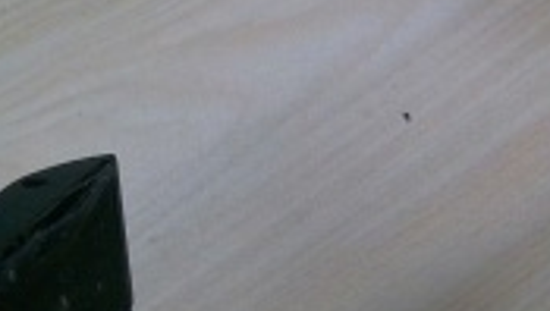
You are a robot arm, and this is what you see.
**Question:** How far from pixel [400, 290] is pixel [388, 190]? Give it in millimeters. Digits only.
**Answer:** 26

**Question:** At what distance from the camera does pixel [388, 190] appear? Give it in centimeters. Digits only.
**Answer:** 17.3

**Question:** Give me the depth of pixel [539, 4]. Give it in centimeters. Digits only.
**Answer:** 18.5

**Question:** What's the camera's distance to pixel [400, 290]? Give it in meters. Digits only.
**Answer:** 0.164

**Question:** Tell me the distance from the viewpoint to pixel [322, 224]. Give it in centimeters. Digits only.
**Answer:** 17.2

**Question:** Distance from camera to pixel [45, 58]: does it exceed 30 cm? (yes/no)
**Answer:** no

